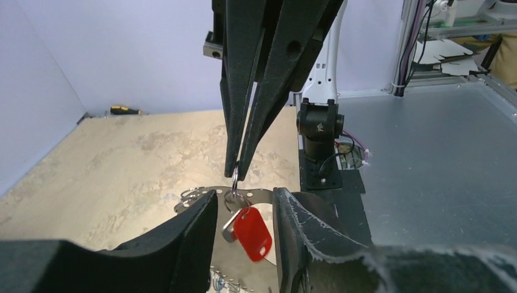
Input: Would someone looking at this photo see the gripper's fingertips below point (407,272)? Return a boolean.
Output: false
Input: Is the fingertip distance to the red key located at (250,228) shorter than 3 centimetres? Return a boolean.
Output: false
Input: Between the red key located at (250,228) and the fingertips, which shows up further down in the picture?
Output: the red key located at (250,228)
